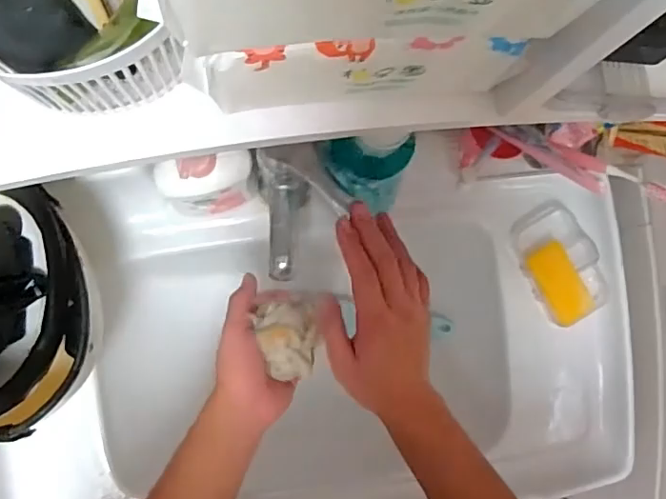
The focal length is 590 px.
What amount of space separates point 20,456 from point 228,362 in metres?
0.315

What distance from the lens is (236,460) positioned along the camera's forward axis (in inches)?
18.64

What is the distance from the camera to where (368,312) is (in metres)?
0.472

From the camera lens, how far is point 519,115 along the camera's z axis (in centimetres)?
32.5

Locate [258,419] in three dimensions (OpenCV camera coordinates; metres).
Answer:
(-0.063, 0.150, 0.502)

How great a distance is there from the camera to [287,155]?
493mm

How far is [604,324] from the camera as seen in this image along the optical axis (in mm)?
669

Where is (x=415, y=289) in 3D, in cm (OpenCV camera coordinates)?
(7.0, 3.3, 49.4)

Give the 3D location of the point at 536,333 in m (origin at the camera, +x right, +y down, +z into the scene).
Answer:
(0.249, 0.096, 0.681)

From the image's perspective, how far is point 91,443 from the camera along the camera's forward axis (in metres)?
0.619

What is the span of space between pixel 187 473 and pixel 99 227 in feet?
0.975

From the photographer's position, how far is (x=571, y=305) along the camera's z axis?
2.201 feet

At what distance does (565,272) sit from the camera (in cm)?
67.3

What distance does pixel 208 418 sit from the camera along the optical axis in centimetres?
48.8

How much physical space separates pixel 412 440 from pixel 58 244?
349 mm
